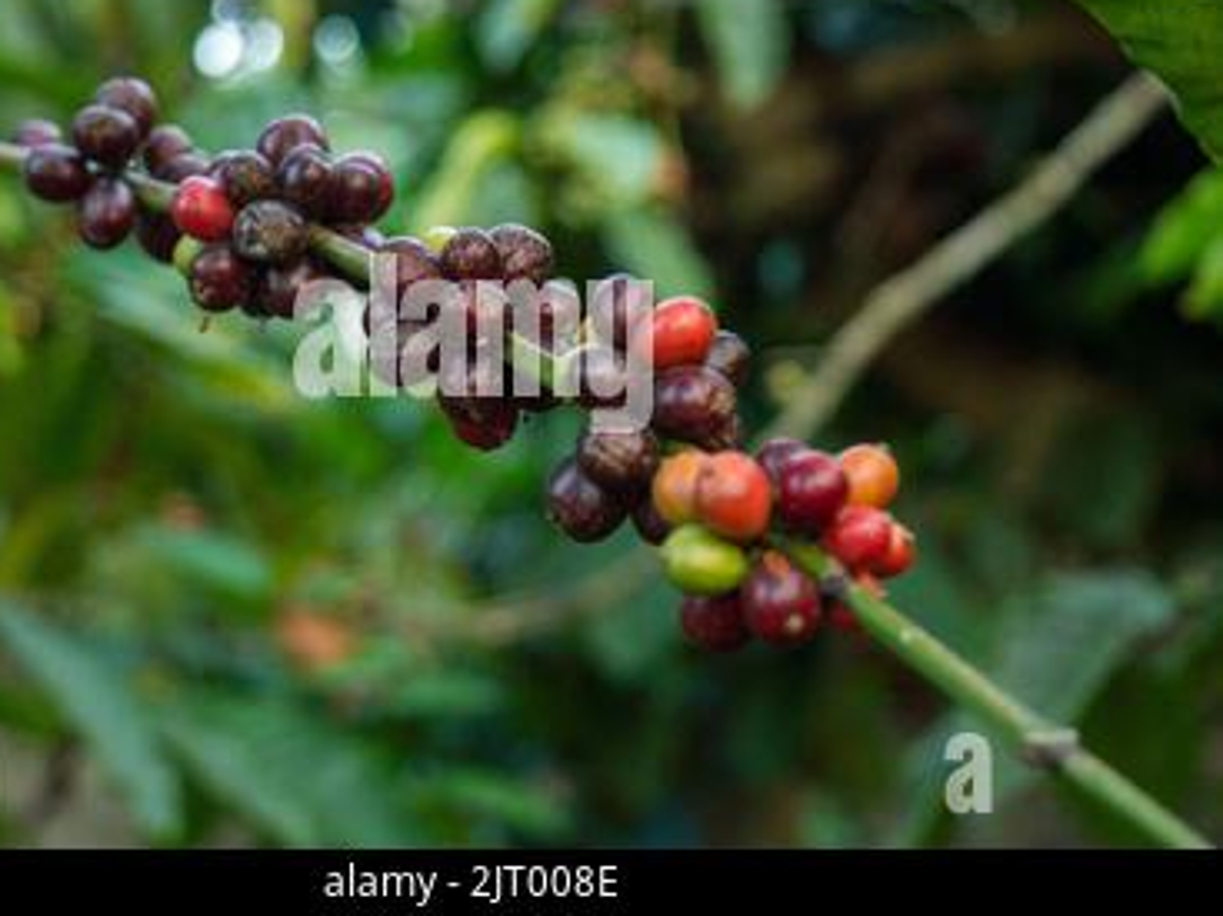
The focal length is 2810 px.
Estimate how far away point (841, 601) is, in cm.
50.9
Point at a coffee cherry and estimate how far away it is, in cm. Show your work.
Position in the image: (781, 601)
Opposite edges: (761, 561), (801, 641)
Apparent size = √((801 − 761)² + (641 − 561)²) = 89 px
Real size ≈ 1.6 cm
Depth = focal length × real size ÷ apparent size = 2810 × 1.6 ÷ 89 = 50.5 cm
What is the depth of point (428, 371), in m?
0.508
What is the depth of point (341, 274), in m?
0.522
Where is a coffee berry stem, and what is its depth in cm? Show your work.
Position in the image: (994, 704)
Opposite edges: (774, 541), (1211, 847)
Apparent size = √((1211 − 774)² + (847 − 541)²) = 533 px
Real size ≈ 9.7 cm
Depth = focal length × real size ÷ apparent size = 2810 × 9.7 ÷ 533 = 51.1 cm
